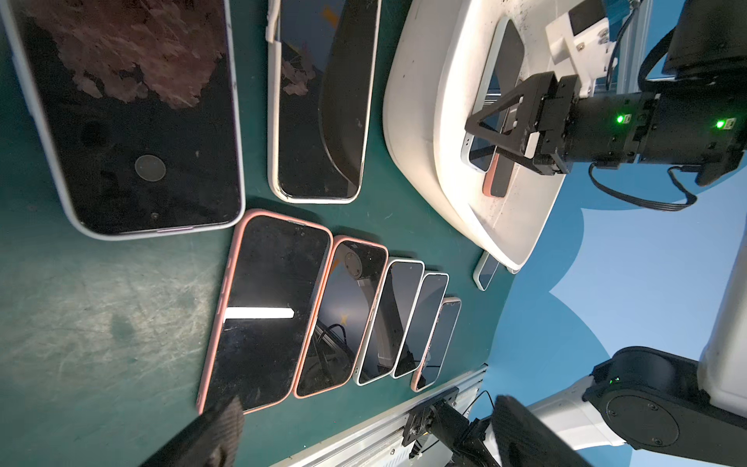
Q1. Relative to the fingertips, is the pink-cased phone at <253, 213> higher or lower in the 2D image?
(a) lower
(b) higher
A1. b

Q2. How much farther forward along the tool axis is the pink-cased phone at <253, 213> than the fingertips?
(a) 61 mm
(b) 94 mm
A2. b

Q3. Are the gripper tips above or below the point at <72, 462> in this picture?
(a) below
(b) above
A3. b

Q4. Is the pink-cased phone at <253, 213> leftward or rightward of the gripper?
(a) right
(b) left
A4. b

